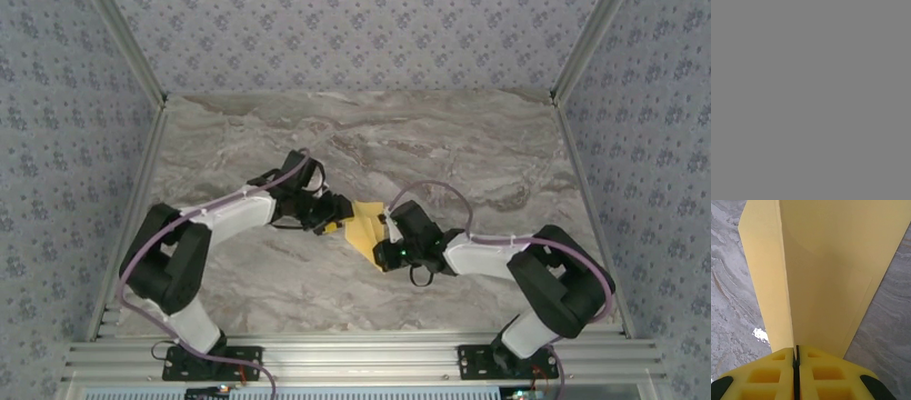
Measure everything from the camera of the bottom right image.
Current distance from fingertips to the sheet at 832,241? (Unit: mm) 61 mm
